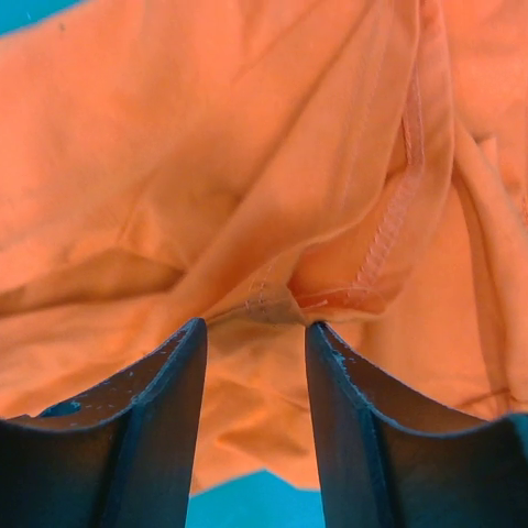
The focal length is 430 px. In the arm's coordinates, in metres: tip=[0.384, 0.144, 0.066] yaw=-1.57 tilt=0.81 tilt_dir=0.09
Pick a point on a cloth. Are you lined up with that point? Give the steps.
Cloth: pixel (262, 167)
Where the gripper would land if lowered vertically: (261, 314)
Error right in the image ≈ -0.001 m
Error up in the image ≈ 0.059 m
Image right, in the arm's axes = (cos(yaw), sin(yaw)) = (cos(-1.57), sin(-1.57)) = (0.001, -1.000)
Image up, in the arm's axes = (-sin(yaw), cos(yaw)) = (1.000, 0.001)
Move = error right × image right + error up × image up = -0.001 × (0.001, -1.000) + 0.059 × (1.000, 0.001) = (0.059, 0.001) m
Goal = tip + move = (0.384, 0.144) + (0.059, 0.001) = (0.443, 0.145) m
Distance to move = √(0.059² + 0.001²) = 0.059 m
Lined up (within 0.02 m)? 0.059 ≥ 0.02, so no
